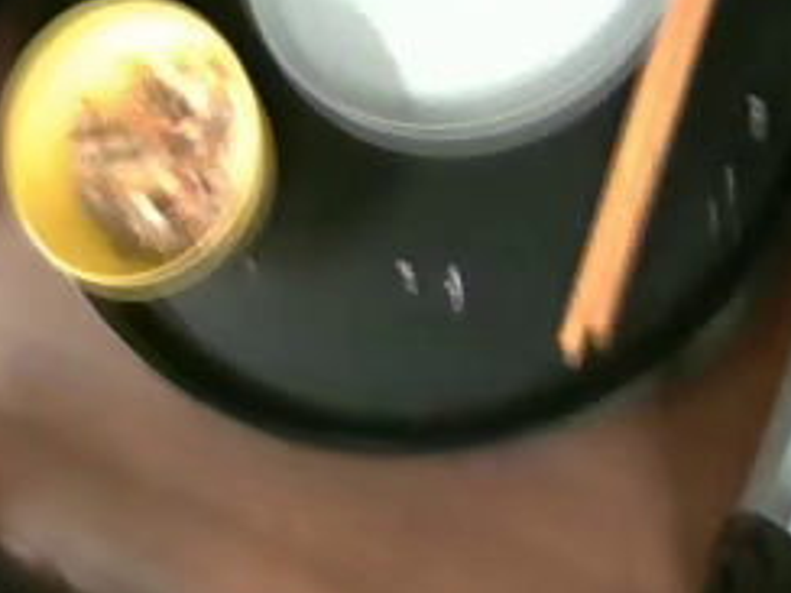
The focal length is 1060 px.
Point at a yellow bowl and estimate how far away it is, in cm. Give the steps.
Location: (118, 30)
Edges: (65, 15), (196, 276)
Size in the image = √((196 − 65)² + (276 − 15)²) = 292 px
Real size ≈ 12.7 cm
Distance from the camera = focal length × real size / size in the image = 1060 × 12.7 / 292 = 46.1 cm
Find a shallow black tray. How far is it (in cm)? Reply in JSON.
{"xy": [364, 338], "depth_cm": 43.9}
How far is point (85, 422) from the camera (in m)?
0.485
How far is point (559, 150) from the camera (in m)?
0.417
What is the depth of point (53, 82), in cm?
46.9
